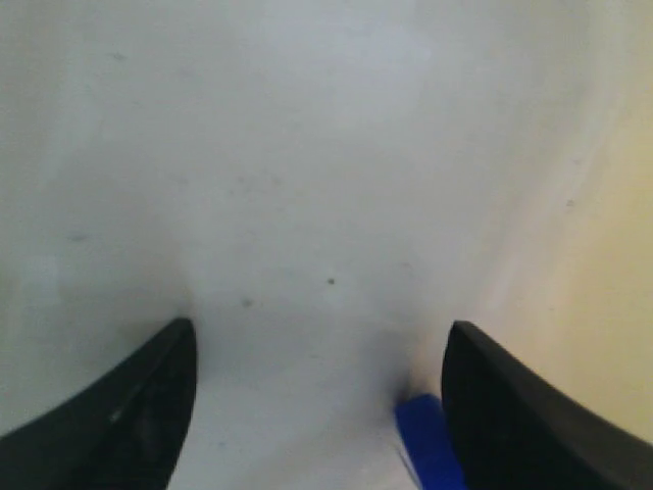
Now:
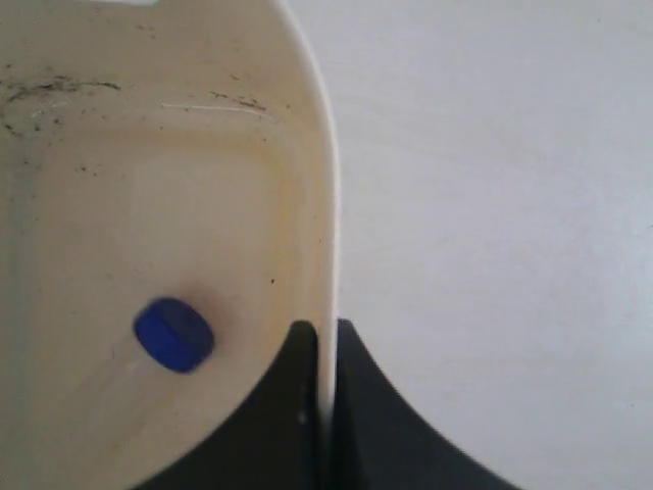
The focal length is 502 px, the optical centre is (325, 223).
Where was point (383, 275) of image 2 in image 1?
out of view
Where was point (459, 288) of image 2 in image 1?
out of view
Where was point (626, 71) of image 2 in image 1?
out of view
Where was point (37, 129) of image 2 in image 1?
out of view
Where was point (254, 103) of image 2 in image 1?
out of view
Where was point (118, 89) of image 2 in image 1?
out of view
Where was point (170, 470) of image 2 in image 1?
on the gripper
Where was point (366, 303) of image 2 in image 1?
out of view
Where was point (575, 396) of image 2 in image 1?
out of view
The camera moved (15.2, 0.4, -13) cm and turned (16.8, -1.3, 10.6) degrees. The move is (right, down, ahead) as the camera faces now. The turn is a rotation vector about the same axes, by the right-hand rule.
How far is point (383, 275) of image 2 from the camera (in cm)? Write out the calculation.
Match in image 1: out of view, so can't triangulate
Estimated depth ≈ 28.9 cm
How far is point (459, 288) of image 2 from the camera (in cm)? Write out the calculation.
Match in image 1: out of view, so can't triangulate
Estimated depth ≈ 30.2 cm
